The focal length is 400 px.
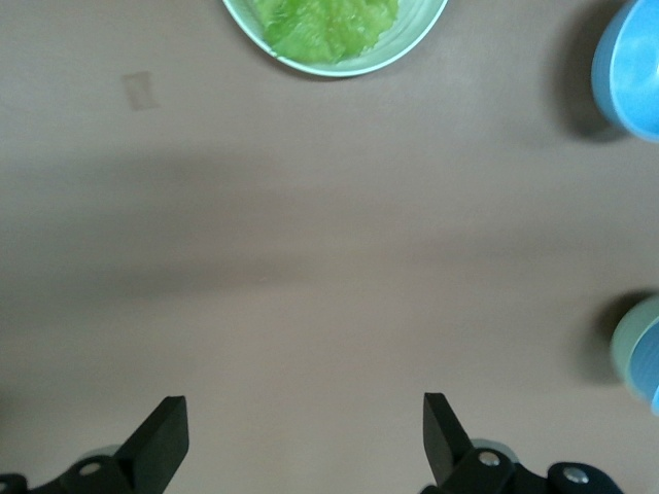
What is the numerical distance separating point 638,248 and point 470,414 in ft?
0.899

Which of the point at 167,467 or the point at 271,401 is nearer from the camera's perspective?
the point at 167,467

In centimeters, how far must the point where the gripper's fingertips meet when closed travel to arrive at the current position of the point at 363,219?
25.6

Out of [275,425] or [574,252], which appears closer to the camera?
[574,252]

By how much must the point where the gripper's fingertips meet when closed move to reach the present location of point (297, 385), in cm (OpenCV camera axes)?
(-3.0, 9.0, 28.9)

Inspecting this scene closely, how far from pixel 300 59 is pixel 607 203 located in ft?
1.150

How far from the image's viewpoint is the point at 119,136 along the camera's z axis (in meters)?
0.349

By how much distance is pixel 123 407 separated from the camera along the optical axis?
43.8cm

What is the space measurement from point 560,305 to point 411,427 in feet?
0.755

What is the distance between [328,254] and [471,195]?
156mm

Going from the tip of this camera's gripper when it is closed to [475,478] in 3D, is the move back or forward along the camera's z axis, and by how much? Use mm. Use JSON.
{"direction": "back", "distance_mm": 68}

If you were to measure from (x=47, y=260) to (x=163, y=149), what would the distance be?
0.515ft

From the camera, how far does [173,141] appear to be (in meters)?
0.355

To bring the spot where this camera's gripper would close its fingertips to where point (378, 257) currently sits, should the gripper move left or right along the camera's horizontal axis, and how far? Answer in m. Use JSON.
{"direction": "right", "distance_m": 0.057}

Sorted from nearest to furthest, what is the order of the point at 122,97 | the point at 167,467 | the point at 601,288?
the point at 167,467 → the point at 122,97 → the point at 601,288

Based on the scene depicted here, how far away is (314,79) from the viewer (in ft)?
1.153

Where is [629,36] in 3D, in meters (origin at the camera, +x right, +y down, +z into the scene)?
(0.270, -0.195, 0.360)

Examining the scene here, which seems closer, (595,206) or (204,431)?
(595,206)

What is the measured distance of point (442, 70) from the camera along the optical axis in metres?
0.361

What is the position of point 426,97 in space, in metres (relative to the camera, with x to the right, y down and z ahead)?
(0.087, -0.142, 0.367)

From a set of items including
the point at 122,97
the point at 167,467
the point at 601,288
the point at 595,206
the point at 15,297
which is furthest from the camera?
the point at 601,288

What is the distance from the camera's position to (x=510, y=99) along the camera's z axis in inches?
14.79

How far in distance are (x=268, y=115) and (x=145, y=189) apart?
0.433 feet

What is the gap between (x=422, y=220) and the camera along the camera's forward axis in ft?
1.331

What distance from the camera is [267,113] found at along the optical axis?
35.6 cm

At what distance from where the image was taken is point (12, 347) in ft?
1.315

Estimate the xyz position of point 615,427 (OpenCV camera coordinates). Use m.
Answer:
(0.379, 0.237, 0.531)
